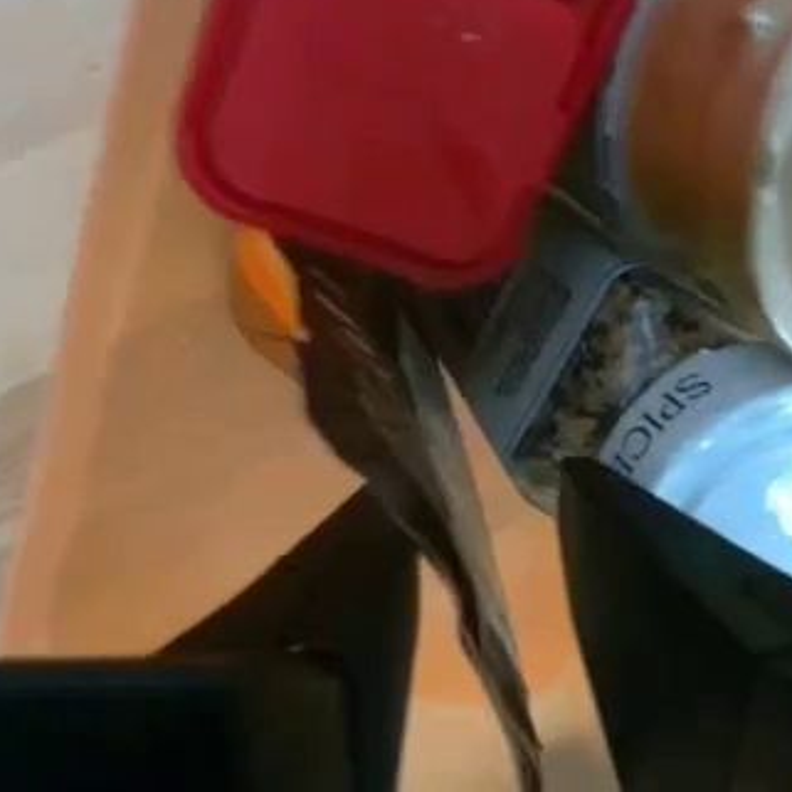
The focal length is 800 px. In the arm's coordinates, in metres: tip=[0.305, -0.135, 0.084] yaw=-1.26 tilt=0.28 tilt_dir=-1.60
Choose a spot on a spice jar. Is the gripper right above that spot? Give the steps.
Spice jar: at (716, 420)
Spot straight below the gripper: (364, 268)
Offset right in the picture ≈ 0.023 m
Offset up in the picture ≈ 0.016 m (measured in the arm's xy plane; from this camera angle, the point appears below the landing spot)
Picture right, in the arm's axes = (cos(yaw), sin(yaw)) = (cos(-1.26), sin(-1.26)) = (0.306, -0.952)
Picture up, in the arm's axes = (-sin(yaw), cos(yaw)) = (0.952, 0.306)
Move = offset right × picture right + offset up × picture up = 0.023 × (0.306, -0.952) + 0.016 × (0.952, 0.306) = (0.022, -0.017) m
New position = tip + move = (0.305, -0.135) + (0.022, -0.017) = (0.327, -0.152) m
Length of the move = √(0.022² + (-0.017)²) = 0.028 m
Lined up (within 0.02 m)? 0.028 ≥ 0.02, so no
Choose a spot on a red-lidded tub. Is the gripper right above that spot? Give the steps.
Red-lidded tub: at (400, 75)
Spot straight below the gripper: (364, 268)
Offset right in the picture ≈ -0.010 m (measured in the arm's xy plane; from this camera angle, the point appears right of the landing spot)
Offset up in the picture ≈ 0.054 m
Picture right, in the arm's axes = (cos(yaw), sin(yaw)) = (cos(-1.26), sin(-1.26)) = (0.306, -0.952)
Picture up, in the arm's axes = (-sin(yaw), cos(yaw)) = (0.952, 0.306)
Move = offset right × picture right + offset up × picture up = -0.010 × (0.306, -0.952) + 0.054 × (0.952, 0.306) = (0.048, 0.026) m
New position = tip + move = (0.305, -0.135) + (0.048, 0.026) = (0.353, -0.109) m
Length of the move = √(0.048² + 0.026²) = 0.055 m
Lined up (within 0.02 m)? 0.055 ≥ 0.02, so no
